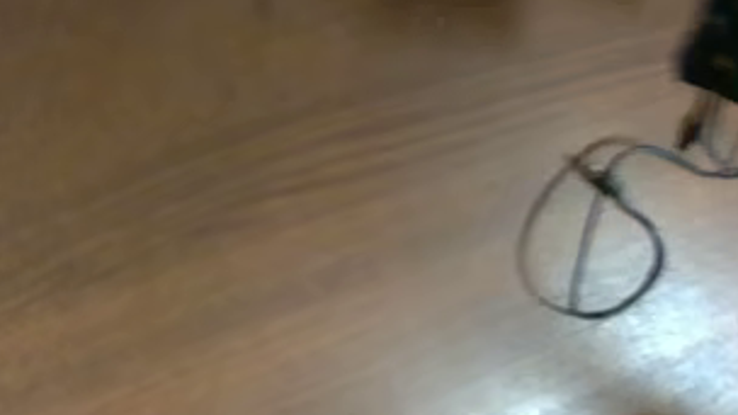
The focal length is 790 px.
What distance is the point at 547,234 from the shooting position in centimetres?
48.6

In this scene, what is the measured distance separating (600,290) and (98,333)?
0.996 feet

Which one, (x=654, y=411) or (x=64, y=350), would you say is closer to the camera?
(x=64, y=350)

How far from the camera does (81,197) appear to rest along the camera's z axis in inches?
15.33

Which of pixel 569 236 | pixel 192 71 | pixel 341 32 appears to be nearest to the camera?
pixel 192 71

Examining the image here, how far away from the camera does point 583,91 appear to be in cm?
49.2

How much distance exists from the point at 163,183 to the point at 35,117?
0.067 metres

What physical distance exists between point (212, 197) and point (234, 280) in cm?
4.5

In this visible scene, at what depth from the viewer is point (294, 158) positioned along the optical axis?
427mm

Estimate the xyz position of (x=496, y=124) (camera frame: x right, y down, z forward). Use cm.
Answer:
(7.6, -4.9, 47.1)

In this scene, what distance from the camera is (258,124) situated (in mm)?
419

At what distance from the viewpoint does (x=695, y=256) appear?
0.529 m

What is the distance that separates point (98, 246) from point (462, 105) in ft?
0.709

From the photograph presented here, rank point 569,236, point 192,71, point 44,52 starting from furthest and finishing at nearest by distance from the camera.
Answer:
point 569,236 > point 192,71 > point 44,52

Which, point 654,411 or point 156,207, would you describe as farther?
point 654,411

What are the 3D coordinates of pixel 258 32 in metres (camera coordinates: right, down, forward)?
(-0.058, -0.092, 0.418)

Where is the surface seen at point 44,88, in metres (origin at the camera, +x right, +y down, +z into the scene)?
(-0.156, -0.057, 0.382)

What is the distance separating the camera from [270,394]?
16.79 inches

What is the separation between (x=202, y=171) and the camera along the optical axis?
410mm

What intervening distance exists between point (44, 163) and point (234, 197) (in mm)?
93

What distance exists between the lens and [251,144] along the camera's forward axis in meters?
0.419

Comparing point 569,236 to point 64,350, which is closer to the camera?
point 64,350

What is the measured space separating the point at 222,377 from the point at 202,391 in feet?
0.040
